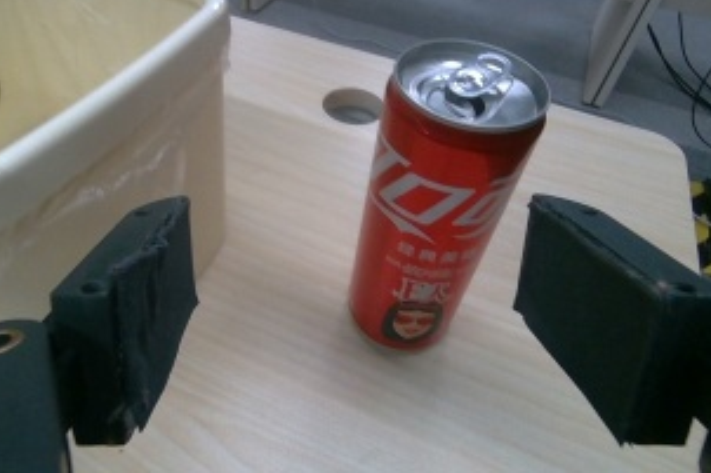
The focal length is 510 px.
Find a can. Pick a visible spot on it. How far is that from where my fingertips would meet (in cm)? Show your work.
Where the fingertips would meet: at (350, 220), depth ~ 11.2 cm
Can: at (448, 196), depth ~ 17.9 cm
Ahead = object depth - fingertip depth = 17.9 - 11.2 = 6.7 cm
Right of the fingertips ~ 4.0 cm
Down from the fingertips ~ -0.4 cm
Total distance = sqrt(ahead**2 + right**2 + down**2) = sqrt(6.7**2 + 4.0**2 + (-0.4)**2) = 7.8 cm
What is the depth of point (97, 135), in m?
0.160
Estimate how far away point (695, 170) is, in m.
1.374
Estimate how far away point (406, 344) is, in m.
0.254
